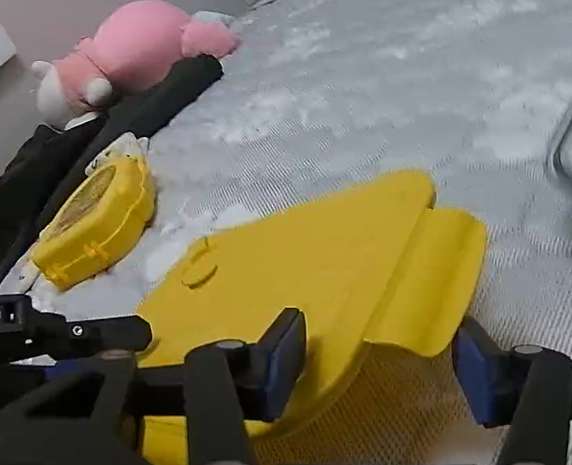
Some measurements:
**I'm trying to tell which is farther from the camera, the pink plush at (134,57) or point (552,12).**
The pink plush at (134,57)

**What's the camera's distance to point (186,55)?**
1.059 m

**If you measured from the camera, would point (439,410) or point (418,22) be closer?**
Point (439,410)

